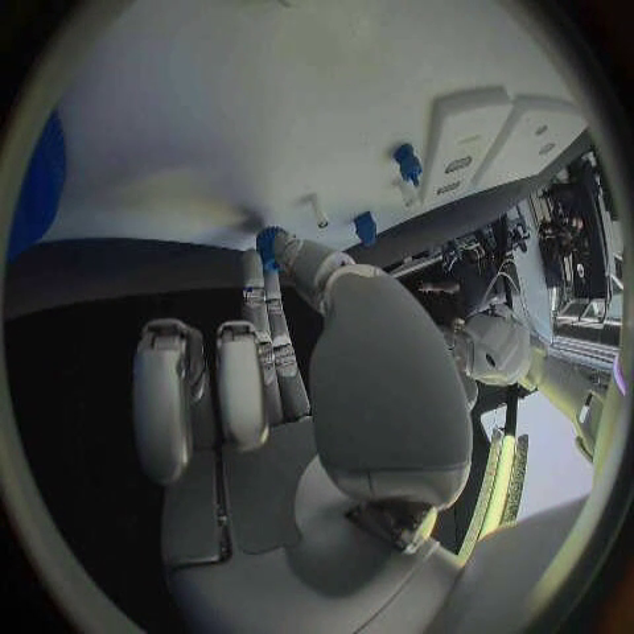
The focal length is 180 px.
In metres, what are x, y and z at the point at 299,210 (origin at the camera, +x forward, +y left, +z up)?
(0.128, 0.009, 0.066)

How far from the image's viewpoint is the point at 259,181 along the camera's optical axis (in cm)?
8.6

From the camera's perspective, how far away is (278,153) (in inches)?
2.85

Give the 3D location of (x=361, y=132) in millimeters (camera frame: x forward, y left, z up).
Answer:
(71, -26, 76)

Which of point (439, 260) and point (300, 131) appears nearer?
point (300, 131)

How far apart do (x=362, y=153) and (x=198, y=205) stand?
0.321 feet

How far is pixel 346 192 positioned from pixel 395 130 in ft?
0.181

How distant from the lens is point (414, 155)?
0.283ft

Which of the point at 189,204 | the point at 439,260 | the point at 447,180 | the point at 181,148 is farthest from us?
the point at 439,260

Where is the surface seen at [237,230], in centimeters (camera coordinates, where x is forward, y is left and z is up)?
(12.2, 5.6, 5.3)

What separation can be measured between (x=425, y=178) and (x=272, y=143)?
12.7 cm

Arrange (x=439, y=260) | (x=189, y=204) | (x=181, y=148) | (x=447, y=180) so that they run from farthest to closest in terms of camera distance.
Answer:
(x=439, y=260)
(x=447, y=180)
(x=189, y=204)
(x=181, y=148)

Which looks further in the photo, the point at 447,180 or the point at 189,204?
the point at 447,180

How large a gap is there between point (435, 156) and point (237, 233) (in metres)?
0.152

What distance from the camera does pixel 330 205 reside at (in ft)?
0.439

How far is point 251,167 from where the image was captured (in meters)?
0.074

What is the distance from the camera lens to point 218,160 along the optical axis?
63mm

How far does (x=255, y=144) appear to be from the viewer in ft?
0.206

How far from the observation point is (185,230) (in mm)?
96

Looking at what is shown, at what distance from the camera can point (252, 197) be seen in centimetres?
9.6

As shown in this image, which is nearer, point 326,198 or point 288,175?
point 288,175

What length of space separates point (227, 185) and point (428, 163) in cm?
13.6

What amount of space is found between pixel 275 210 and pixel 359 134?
69 millimetres
